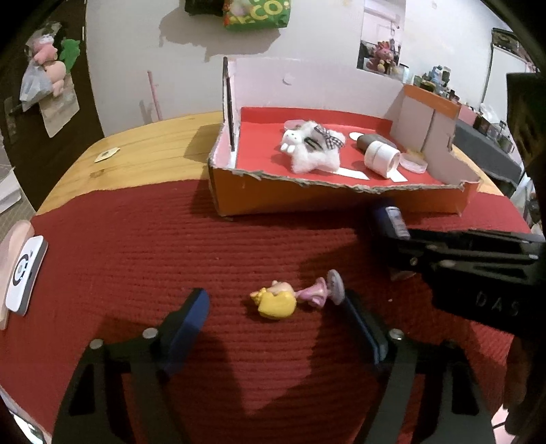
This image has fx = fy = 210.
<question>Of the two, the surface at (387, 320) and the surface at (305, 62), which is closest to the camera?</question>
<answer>surface at (387, 320)</answer>
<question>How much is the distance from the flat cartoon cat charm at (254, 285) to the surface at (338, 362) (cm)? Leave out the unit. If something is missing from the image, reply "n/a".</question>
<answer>n/a</answer>
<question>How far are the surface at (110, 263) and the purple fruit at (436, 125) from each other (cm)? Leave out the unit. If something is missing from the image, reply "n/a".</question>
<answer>n/a</answer>
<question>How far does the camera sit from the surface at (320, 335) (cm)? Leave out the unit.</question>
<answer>10.4</answer>
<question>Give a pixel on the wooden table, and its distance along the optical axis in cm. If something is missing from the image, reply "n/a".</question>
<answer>(143, 154), 24.9 cm</answer>
